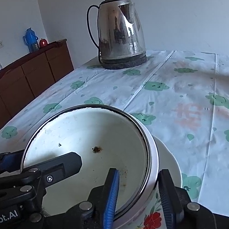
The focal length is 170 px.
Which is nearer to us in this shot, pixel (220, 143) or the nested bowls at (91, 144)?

The nearer one is the nested bowls at (91, 144).

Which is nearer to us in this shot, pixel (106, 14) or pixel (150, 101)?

The nearer one is pixel (150, 101).

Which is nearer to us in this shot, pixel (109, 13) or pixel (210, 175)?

The nearer one is pixel (210, 175).

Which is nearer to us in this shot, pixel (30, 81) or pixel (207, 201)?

The nearer one is pixel (207, 201).

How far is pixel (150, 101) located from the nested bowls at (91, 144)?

Just about 8 inches.

